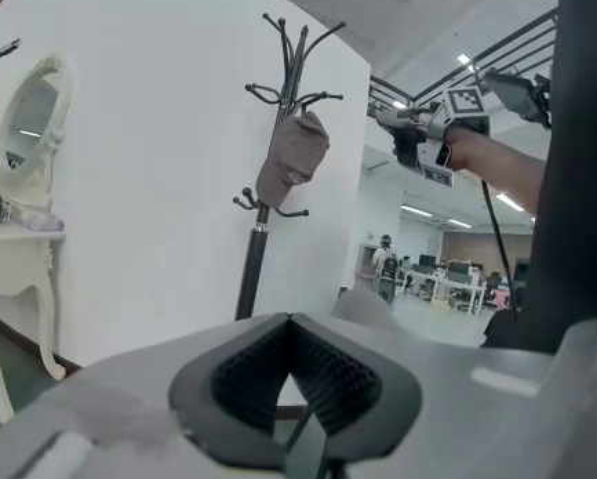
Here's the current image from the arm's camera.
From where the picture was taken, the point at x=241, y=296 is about 0.580 metres away.
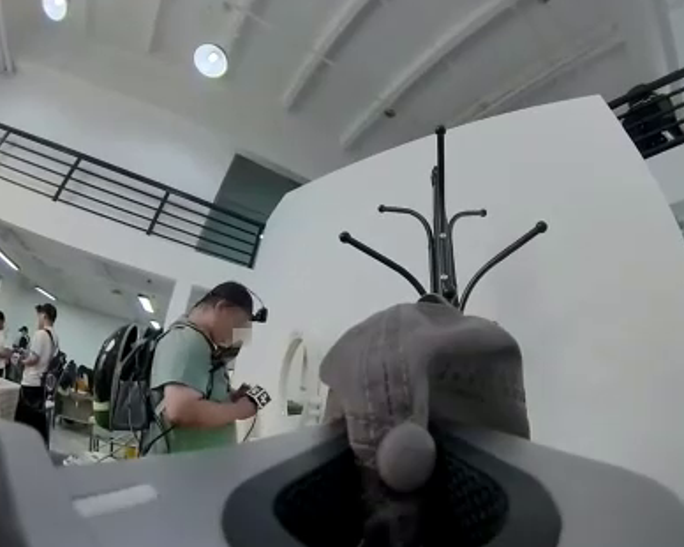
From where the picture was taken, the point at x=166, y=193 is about 3.880 metres away.
